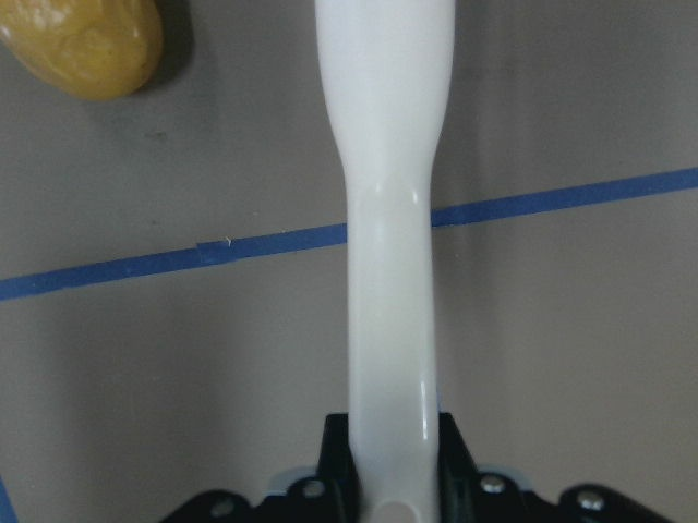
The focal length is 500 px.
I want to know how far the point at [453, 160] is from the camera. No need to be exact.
24cm
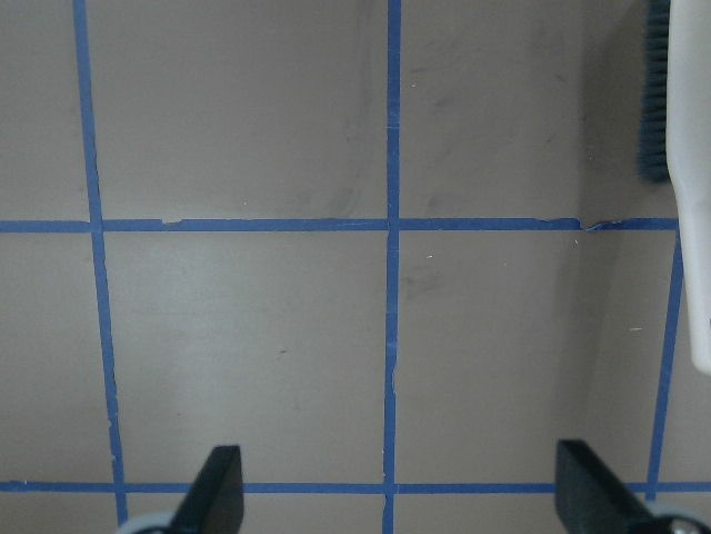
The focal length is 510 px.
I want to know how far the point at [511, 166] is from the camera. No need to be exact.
41cm
